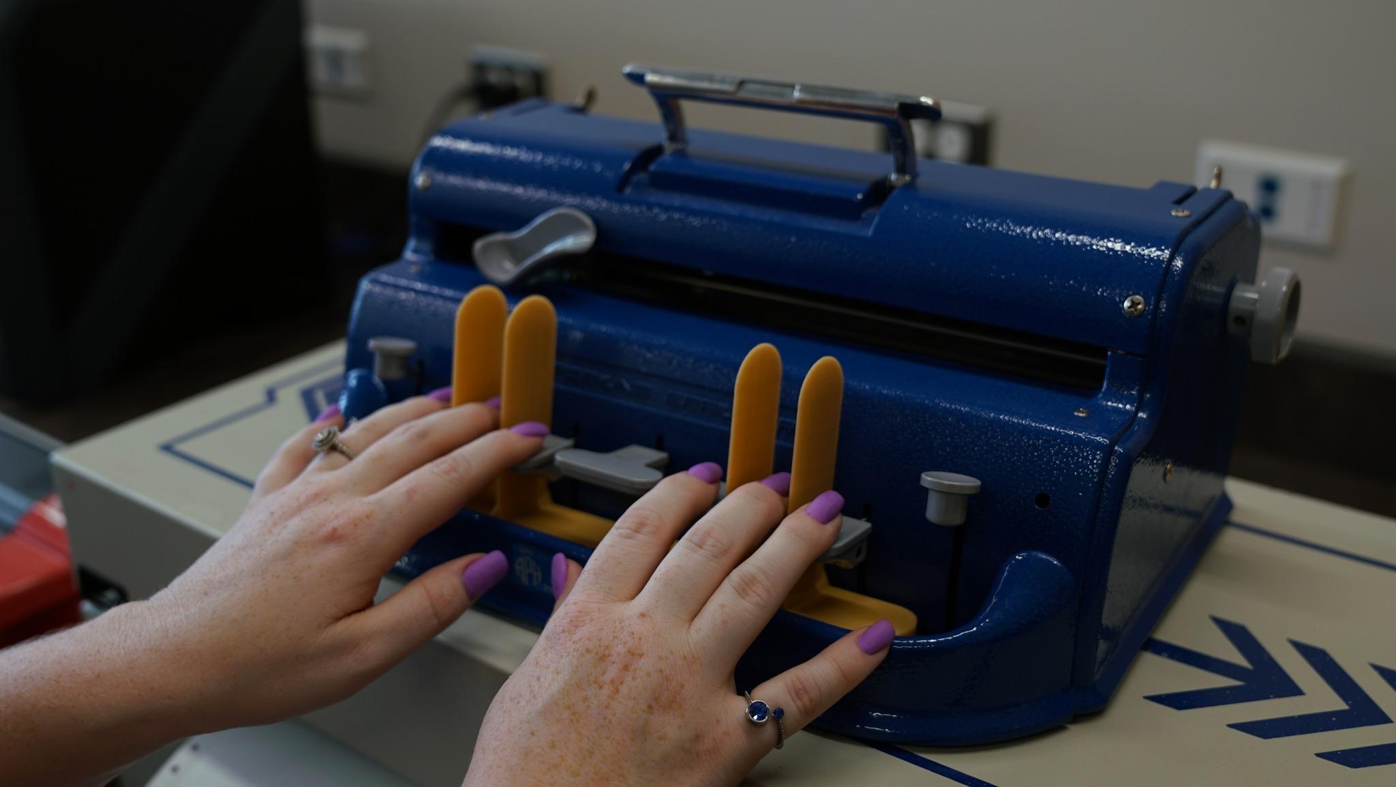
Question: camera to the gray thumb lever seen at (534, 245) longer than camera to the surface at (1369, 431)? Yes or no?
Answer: No.

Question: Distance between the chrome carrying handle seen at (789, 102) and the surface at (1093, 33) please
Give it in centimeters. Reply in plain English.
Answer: Going straight from the chrome carrying handle seen at (789, 102) to the surface at (1093, 33) covers 38.9 cm.

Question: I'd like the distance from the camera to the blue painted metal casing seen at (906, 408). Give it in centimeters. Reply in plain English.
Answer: The blue painted metal casing seen at (906, 408) has a depth from the camera of 71.4 cm.

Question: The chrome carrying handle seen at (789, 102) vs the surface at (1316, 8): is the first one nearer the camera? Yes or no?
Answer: Yes.

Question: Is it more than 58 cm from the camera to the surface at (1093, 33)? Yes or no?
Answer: Yes.

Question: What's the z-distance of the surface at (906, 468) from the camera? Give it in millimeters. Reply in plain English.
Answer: In camera coordinates, the surface at (906, 468) has a depth of 715 mm.

